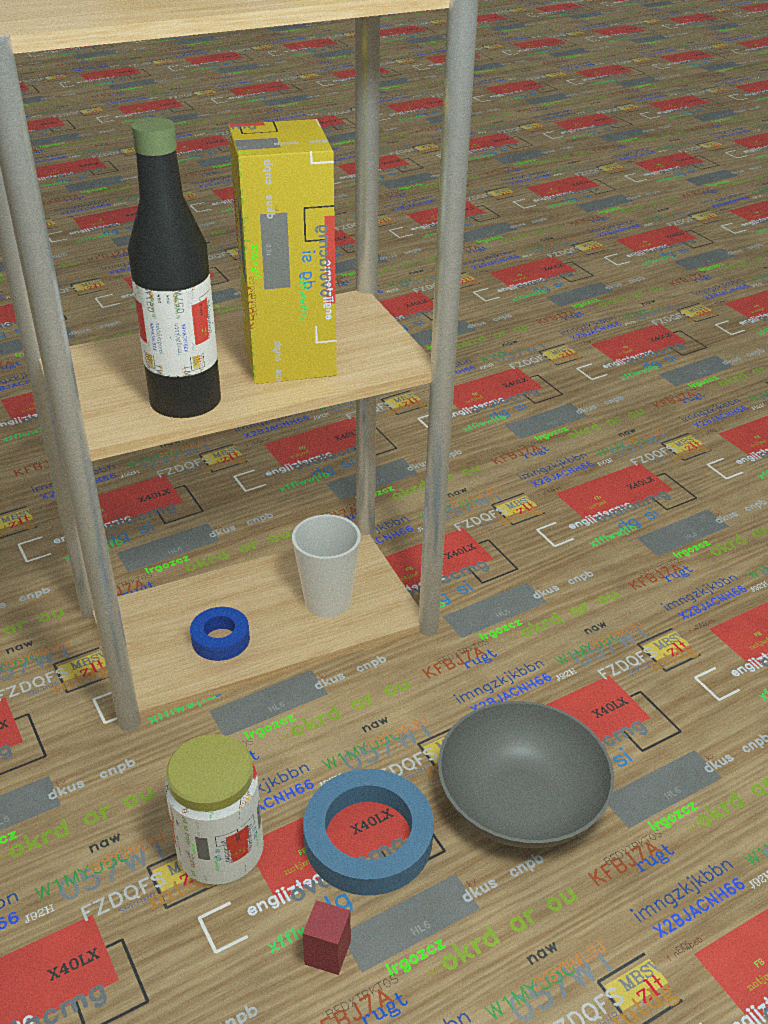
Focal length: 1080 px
### Depth to the cup located at x=326, y=573, please. In mm, please.
Approximately 1106 mm

### From where this photo was taken, how far away is the jar located at x=214, y=808, in mm?
Approximately 852 mm

### At what distance from the camera does the bowl located at x=525, y=773 appear, in mm?
Approximately 1007 mm

### how far the jar located at x=214, y=808 from the bowl located at x=525, y=773
In mm, please.
Approximately 307 mm

### By what amount is the spot at pixel x=714, y=530 deeper than the spot at pixel x=236, y=183, in mm?
Approximately 437 mm

### Does the gap between the lens and the spot at pixel x=729, y=481 exceed 3000 mm? (yes/no)
No

### Is the spot at pixel x=337, y=258 more remote from the camera than the spot at pixel x=206, y=9? (yes/no)
Yes

### Depth to the spot at pixel x=340, y=967, please. In mm, please.
Approximately 857 mm

